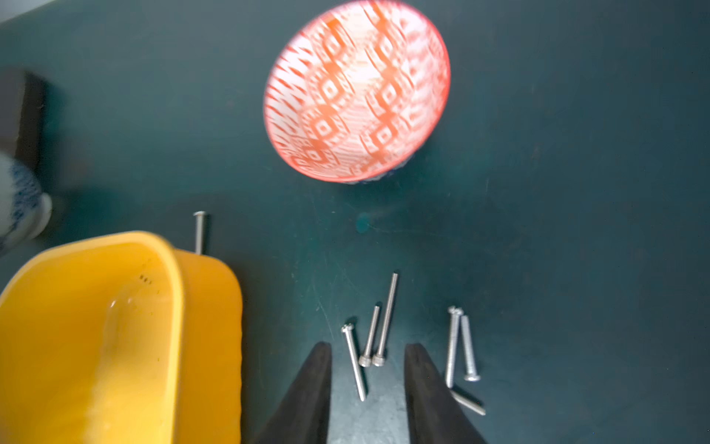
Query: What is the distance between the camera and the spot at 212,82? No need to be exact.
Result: roughly 11 in
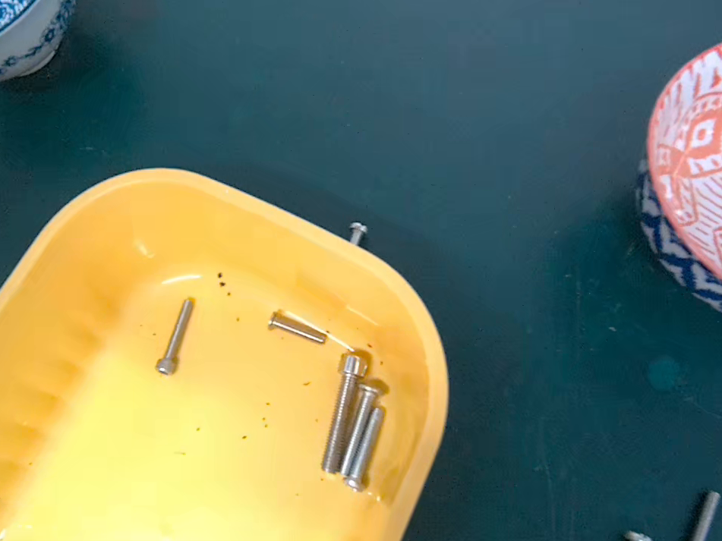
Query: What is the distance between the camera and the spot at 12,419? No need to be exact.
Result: roughly 8 in
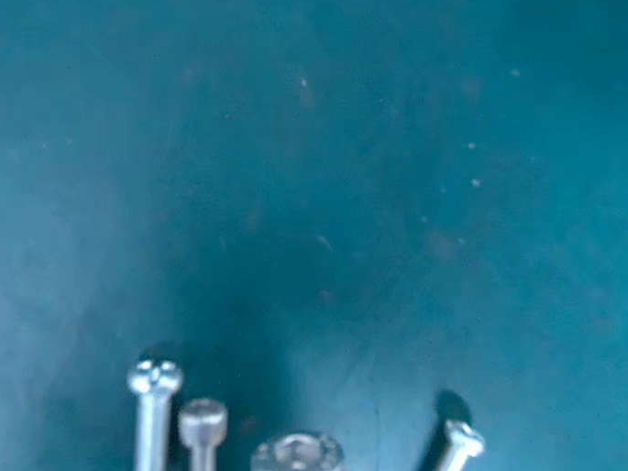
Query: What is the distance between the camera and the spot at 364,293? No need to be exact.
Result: roughly 4 in
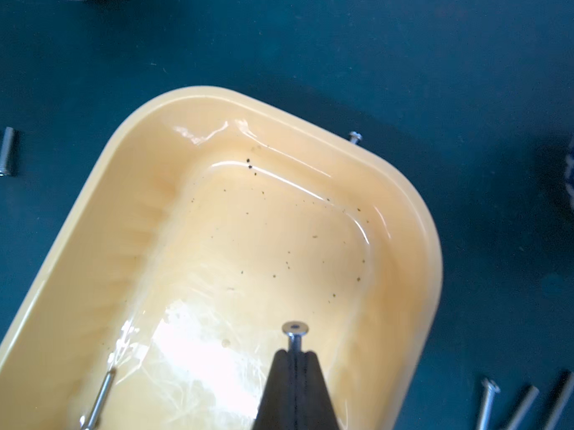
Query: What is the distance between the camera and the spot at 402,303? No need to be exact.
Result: roughly 6 in
